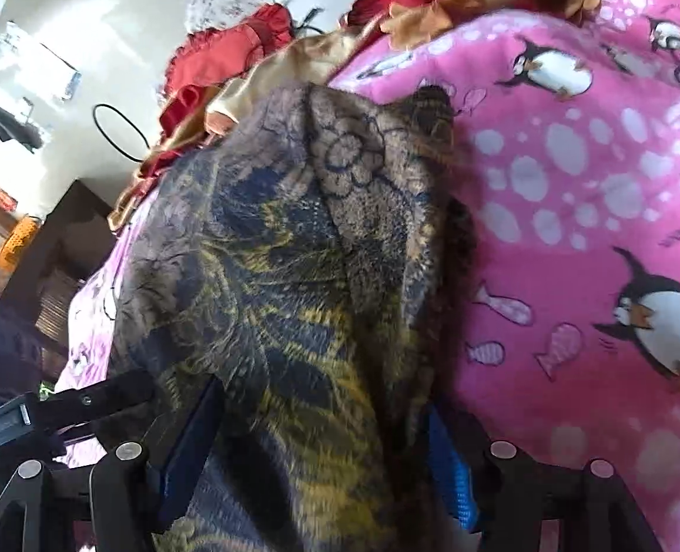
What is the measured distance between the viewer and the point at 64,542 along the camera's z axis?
4.5 centimetres

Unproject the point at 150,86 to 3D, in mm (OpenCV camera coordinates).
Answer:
(-716, -742, 1111)

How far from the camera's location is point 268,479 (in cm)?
10.2

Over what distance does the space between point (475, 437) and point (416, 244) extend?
0.06 m

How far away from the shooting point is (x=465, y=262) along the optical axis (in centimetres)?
13.2

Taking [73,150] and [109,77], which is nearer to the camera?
[109,77]

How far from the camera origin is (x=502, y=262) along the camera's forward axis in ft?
0.42

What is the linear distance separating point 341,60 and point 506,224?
248 millimetres

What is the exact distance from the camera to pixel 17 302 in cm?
111.7

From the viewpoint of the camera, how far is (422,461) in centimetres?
10.3

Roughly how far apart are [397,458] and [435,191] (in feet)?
0.28

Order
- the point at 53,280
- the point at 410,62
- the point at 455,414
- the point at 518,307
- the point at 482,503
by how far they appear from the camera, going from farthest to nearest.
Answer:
the point at 53,280 → the point at 410,62 → the point at 518,307 → the point at 455,414 → the point at 482,503

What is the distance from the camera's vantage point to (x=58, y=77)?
1.02m

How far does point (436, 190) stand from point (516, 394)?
0.237ft

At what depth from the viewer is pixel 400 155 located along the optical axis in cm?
12.1

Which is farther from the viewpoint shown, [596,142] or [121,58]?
[121,58]

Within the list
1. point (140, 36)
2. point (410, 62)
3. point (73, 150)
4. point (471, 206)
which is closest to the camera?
point (471, 206)

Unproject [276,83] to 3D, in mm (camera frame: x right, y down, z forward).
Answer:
(-57, -181, 301)

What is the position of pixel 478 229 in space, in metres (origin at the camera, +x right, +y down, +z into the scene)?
(0.056, -0.019, 0.137)

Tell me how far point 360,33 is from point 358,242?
280 mm

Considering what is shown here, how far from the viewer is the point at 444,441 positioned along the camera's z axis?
0.276 feet

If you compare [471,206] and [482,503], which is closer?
[482,503]

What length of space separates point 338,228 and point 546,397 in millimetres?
92
